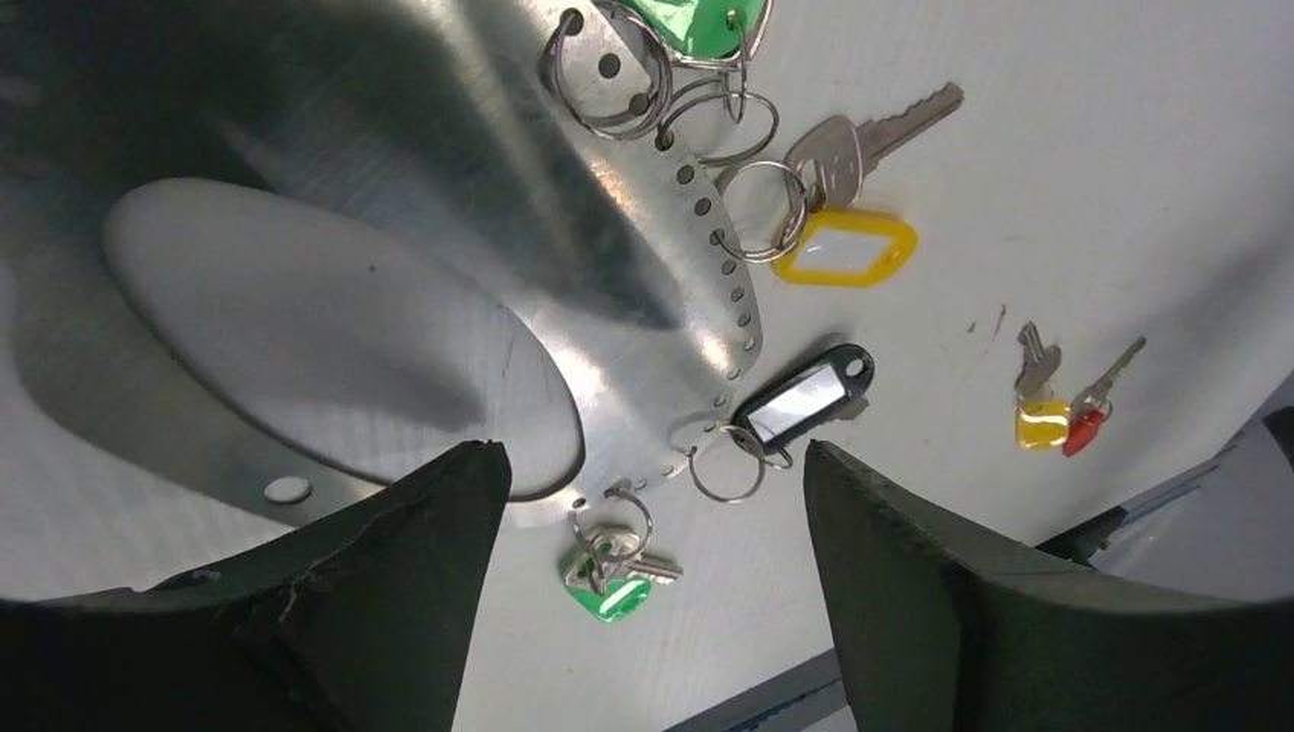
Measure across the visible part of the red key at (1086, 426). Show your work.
Physical span ≈ 3.0 cm
Edge pixels: (1062, 451), (1101, 412)
Span in pixels = sqrt((1101 - 1062)^2 + (451 - 412)^2) = 55 px
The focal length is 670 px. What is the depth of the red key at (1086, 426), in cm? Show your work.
Distance = focal length * physical span / span in pixels = 670 * 3.0 / 55 = 36.5 cm
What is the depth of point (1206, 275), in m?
0.309
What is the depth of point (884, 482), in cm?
11.4
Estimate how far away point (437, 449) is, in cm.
13.6
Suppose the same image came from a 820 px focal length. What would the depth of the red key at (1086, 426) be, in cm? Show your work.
Distance = focal length * physical span / span in pixels = 820 * 3.0 / 55 = 44.7 cm
